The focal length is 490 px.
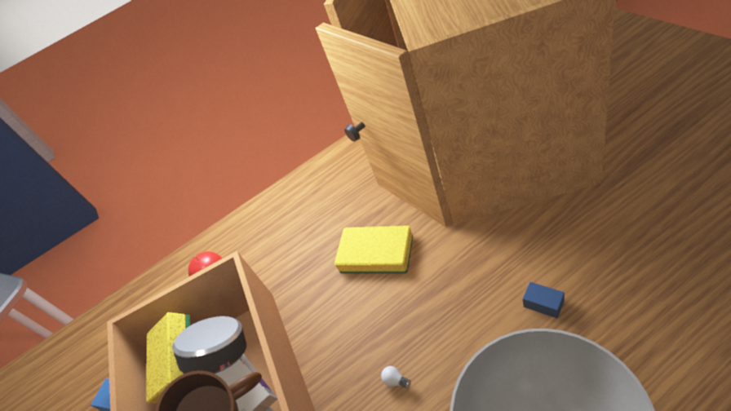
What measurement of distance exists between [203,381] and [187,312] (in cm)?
17.9

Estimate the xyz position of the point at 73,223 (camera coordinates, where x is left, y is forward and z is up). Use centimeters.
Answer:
(132.7, 224.1, -8.4)

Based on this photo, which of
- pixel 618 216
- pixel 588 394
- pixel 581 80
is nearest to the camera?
pixel 588 394

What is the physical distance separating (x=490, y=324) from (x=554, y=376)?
10.5 cm

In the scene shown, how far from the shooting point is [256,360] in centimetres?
70.6

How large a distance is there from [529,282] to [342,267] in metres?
0.274

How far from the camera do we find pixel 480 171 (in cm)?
69.1

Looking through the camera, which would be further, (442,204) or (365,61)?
(442,204)

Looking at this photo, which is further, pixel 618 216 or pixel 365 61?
pixel 618 216

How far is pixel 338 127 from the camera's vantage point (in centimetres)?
221.6

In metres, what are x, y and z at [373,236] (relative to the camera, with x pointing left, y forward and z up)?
(-0.012, 0.763, -0.049)

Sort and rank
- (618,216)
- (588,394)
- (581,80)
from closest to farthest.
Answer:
(588,394) < (581,80) < (618,216)

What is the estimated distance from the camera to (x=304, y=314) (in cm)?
73.8

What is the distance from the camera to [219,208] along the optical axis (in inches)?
82.17

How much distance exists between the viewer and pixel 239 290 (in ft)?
2.413

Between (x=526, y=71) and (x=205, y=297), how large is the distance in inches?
20.92

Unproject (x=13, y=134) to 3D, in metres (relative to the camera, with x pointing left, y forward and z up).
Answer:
(1.404, 1.964, 0.285)

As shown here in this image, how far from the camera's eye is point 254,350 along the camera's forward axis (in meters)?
0.719

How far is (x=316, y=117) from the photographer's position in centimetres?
232.3

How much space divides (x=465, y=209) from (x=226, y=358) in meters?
0.395

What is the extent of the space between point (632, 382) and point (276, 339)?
409 mm

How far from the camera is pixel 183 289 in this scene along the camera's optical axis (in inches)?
27.19
